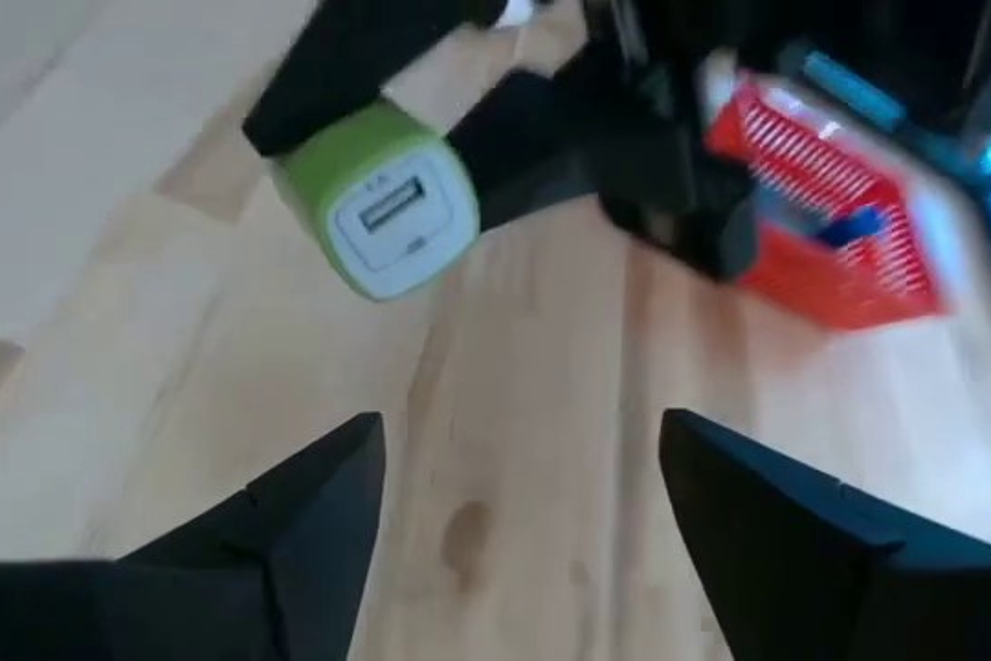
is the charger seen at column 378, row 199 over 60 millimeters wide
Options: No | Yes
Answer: No
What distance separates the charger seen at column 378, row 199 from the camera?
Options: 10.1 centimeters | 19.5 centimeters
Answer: 10.1 centimeters
